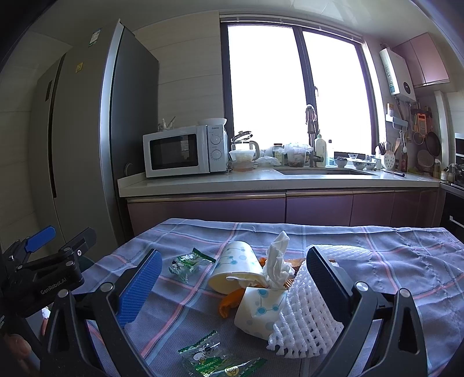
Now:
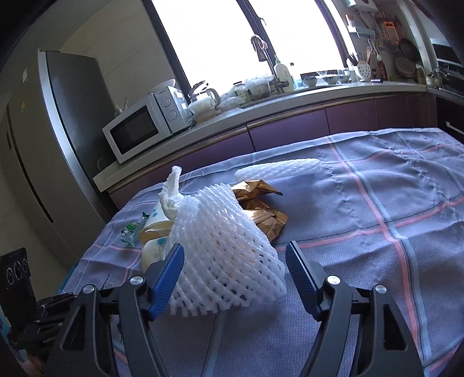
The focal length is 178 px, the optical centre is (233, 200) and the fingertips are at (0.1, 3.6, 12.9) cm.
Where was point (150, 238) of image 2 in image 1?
[231, 285]
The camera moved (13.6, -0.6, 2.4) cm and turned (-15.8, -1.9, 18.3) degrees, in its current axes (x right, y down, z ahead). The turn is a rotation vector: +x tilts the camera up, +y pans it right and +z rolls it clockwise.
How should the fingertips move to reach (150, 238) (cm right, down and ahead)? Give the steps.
Match in image 1: (231, 285)
Lens distortion: too large to triangulate
Depth ≈ 22.0 cm
Right of the camera ≈ -11.2 cm
Down from the camera ≈ 5.1 cm
From the fingertips = (right, down, depth) − fingertips = (-11.2, 5.1, 22.0) − (0.1, 3.6, 12.9) = (-11.3, 1.5, 9.1) cm
Between the fingers? no
